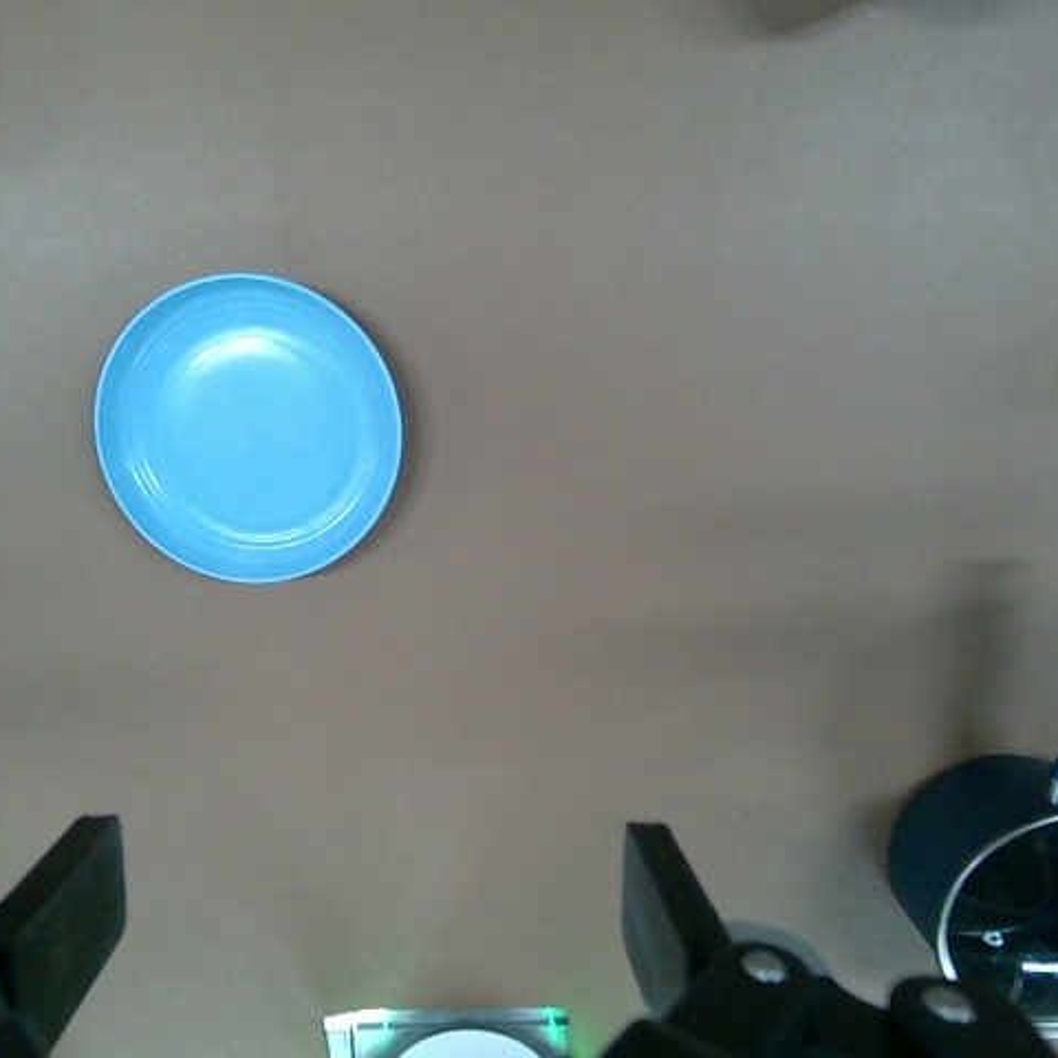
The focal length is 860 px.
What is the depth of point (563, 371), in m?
0.56
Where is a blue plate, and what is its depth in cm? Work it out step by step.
Position in the image: (250, 426)
Edges: (95, 428), (404, 428)
Apparent size = 404 − 95 = 309 px
Real size ≈ 20.2 cm
Depth = focal length × real size / apparent size = 860 × 20.2 / 309 = 56.2 cm
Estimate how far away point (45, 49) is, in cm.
52.2
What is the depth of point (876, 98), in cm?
51.5
